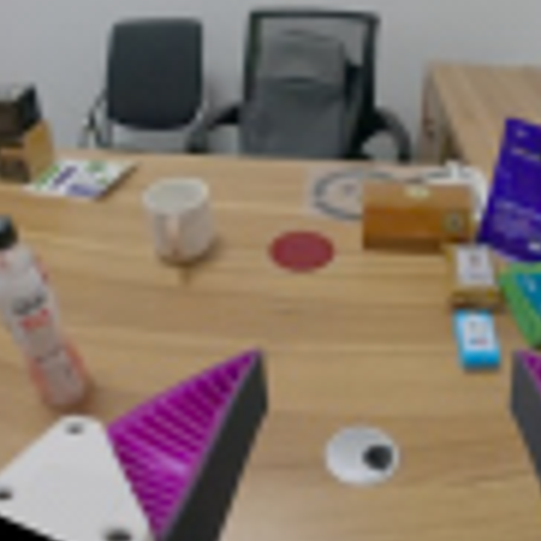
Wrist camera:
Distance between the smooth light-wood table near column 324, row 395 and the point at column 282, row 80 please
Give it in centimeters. 112.4 cm
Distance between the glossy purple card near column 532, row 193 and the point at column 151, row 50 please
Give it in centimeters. 147.1 cm
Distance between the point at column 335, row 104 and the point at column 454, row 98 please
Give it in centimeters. 35.2 cm
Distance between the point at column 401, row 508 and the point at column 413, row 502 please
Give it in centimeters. 1.2 cm
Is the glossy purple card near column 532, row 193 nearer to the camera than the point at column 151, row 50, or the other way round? the glossy purple card near column 532, row 193
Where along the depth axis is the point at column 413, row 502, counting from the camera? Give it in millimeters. 416 mm
